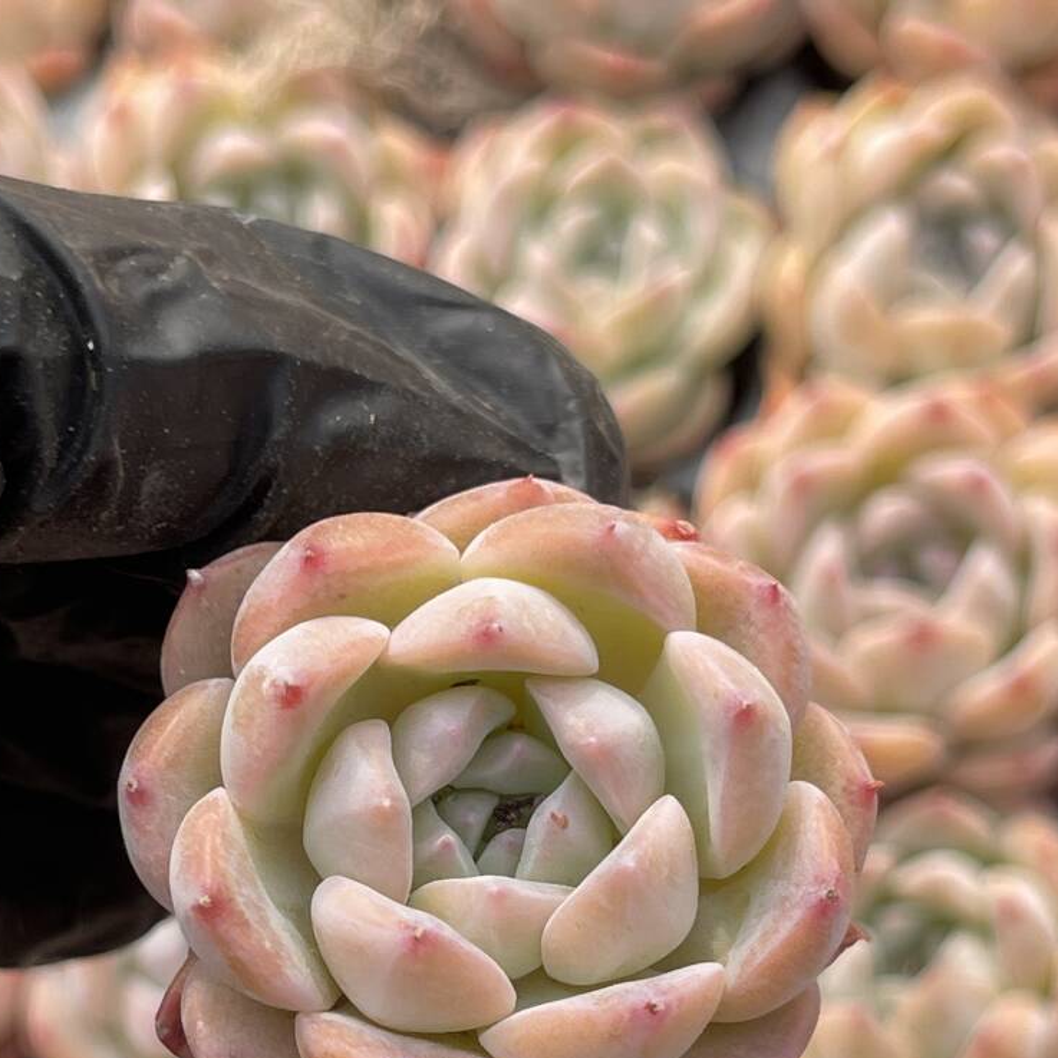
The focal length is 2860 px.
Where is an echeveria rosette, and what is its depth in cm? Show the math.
Location: (493, 830)
Edges: (142, 732), (844, 933)
Apparent span = √((844 - 142)² + (933 - 732)²) = 730 px
True span ≈ 5.0 cm
Depth = focal length · true span / apparent span = 2860 · 5.0 / 730 = 19.6 cm
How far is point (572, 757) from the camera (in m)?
0.193
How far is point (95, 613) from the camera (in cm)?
25.0
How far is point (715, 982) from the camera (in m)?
0.192
